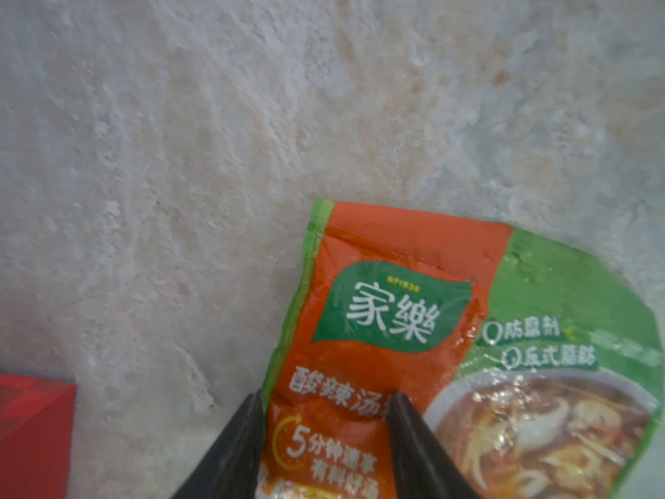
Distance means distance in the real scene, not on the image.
The vector from point (164, 72) to point (20, 398) has a length of 11.2 centimetres.
From where the picture was taken, point (491, 356) is about 8.5 centimetres away.
Measured point to point, point (214, 268) and point (491, 356) are 9.3 centimetres apart.
From the viewpoint of this photo, point (145, 446) is 10.3 centimetres away.
From where the picture was taken, point (392, 84) is about 9.1 centimetres away.
